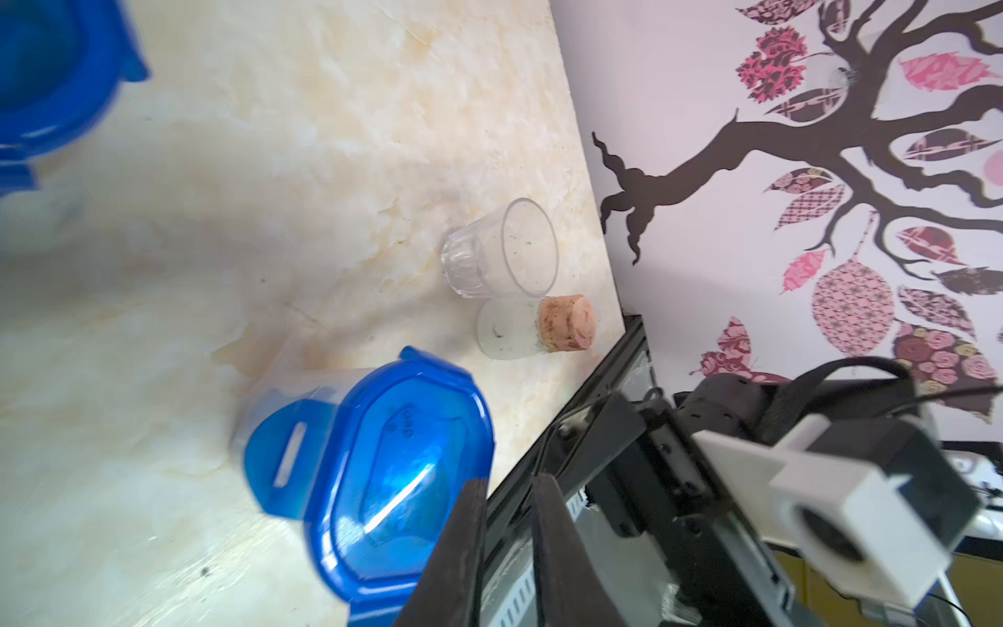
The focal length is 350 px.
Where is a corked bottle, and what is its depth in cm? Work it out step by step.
Position in the image: (524, 327)
Opposite edges: (476, 330), (596, 324)
Span in the image = √((596 - 476)² + (330 - 324)²) = 120 px
Real span ≈ 12.2 cm
Distance = focal length × real span / span in the image = 350 × 12.2 / 120 = 35.6 cm
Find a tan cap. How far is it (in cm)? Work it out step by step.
Position in the image: (566, 312)
Opposite edges: (539, 325), (595, 321)
Span in the image = √((595 - 539)² + (325 - 321)²) = 56 px
Real span ≈ 5.5 cm
Distance = focal length × real span / span in the image = 350 × 5.5 / 56 = 34.4 cm
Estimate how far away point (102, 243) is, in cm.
17.9
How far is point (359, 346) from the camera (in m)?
0.278
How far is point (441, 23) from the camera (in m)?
0.385
